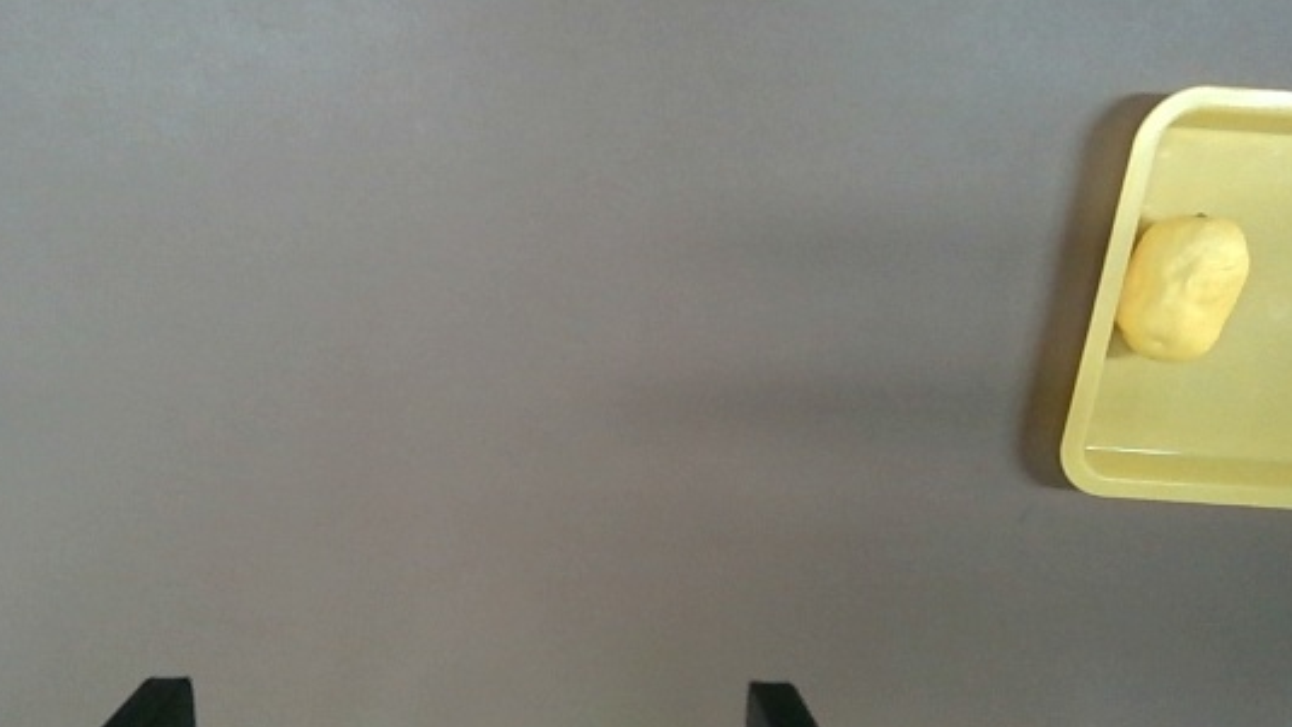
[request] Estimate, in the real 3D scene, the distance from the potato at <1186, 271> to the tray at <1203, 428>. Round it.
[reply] Best guess: 5 in.
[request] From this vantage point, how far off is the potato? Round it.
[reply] 22 in from the camera.
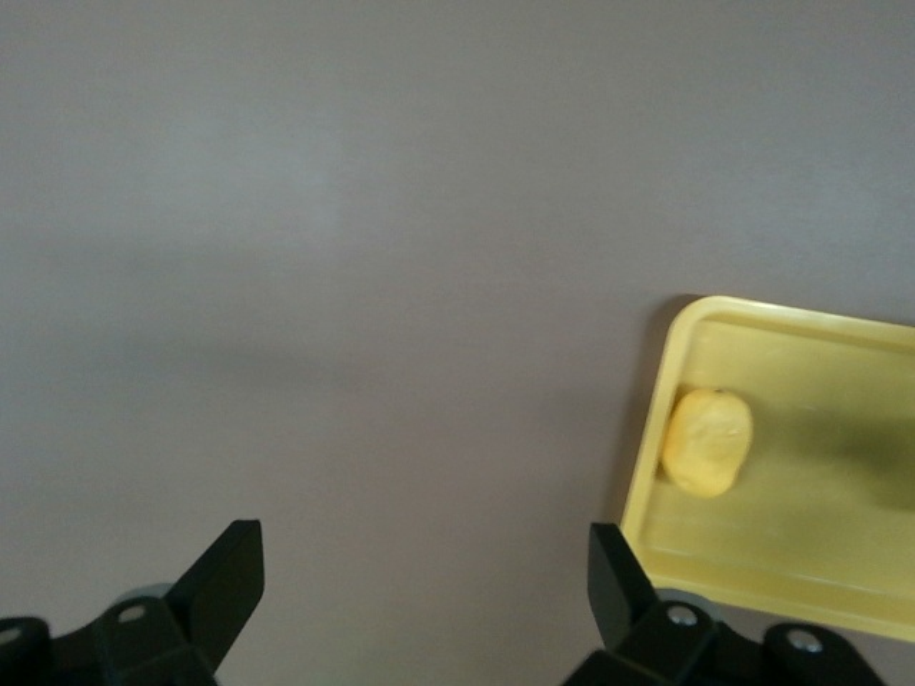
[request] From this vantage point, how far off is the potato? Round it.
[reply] 17 in from the camera.
